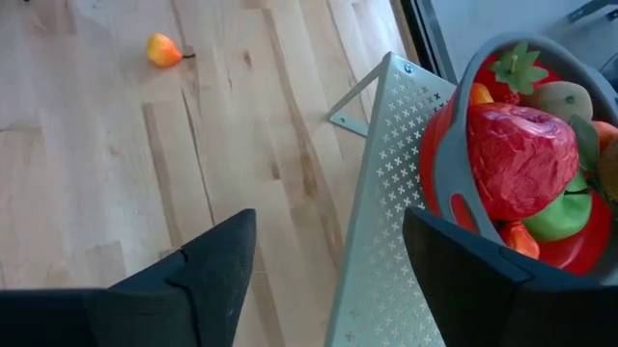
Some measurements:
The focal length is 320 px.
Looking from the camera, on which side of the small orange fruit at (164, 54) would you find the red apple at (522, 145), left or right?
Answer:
Right.
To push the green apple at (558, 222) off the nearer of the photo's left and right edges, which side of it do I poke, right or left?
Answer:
Left.
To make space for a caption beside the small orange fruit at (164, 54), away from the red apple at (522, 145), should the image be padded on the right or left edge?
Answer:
Left.
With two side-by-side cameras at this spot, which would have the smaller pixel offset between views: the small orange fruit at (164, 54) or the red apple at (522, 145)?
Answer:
The small orange fruit.
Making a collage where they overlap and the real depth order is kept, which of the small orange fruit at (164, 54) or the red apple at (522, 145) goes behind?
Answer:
The small orange fruit.
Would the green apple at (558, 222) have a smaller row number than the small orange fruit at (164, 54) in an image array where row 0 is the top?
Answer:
No.
